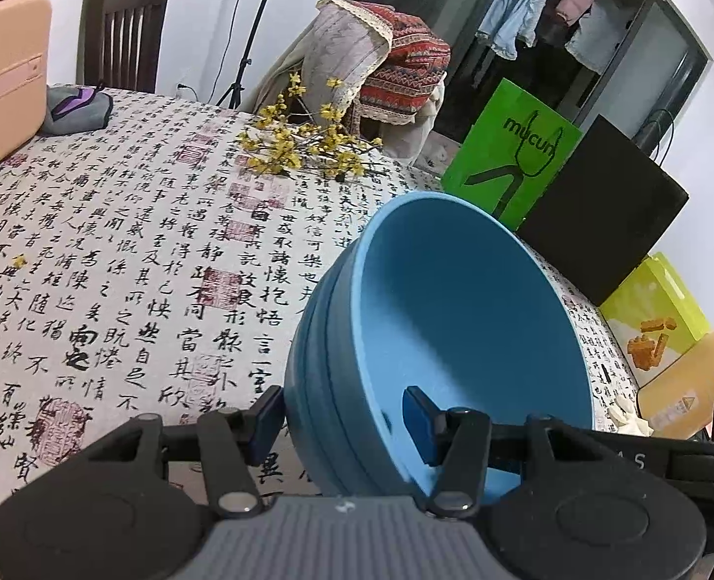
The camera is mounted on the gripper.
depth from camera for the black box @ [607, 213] 61.8 cm.
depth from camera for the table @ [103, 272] 29.3 cm.
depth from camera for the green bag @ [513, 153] 62.4 cm.
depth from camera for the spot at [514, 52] 209.6 cm.
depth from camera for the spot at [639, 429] 42.8 cm.
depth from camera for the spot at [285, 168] 54.9 cm.
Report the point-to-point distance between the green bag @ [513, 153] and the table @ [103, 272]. 67.8 cm.
